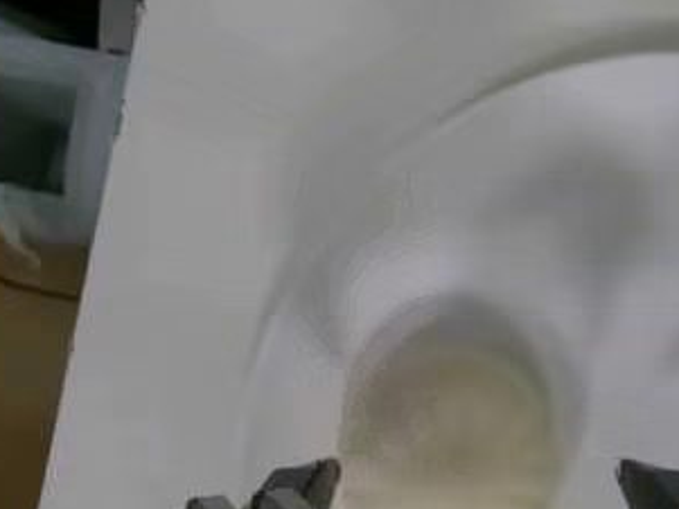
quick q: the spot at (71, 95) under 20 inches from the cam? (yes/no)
No
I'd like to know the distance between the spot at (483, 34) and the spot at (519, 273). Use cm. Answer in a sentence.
The distance separating the spot at (483, 34) and the spot at (519, 273) is roughly 10 centimetres.
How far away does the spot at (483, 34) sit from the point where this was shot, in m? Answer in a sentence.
The range from the camera to the spot at (483, 34) is 0.29 metres.
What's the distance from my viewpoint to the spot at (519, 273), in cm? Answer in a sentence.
From the viewpoint of this photo, the spot at (519, 273) is 27 centimetres away.
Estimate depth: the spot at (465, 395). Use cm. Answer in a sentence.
The distance between the lens and the spot at (465, 395) is 27 centimetres.
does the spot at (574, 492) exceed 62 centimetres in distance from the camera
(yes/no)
No
